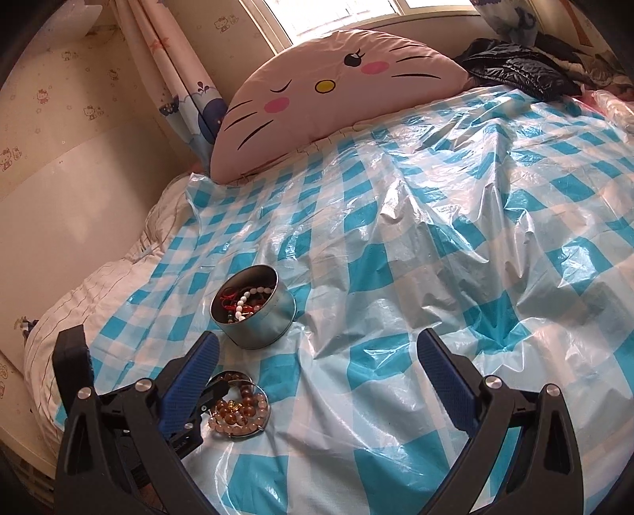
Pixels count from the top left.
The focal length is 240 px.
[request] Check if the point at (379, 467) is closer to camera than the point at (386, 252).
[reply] Yes.
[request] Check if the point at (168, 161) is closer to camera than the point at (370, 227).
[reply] No.
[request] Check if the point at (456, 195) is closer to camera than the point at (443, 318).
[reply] No.
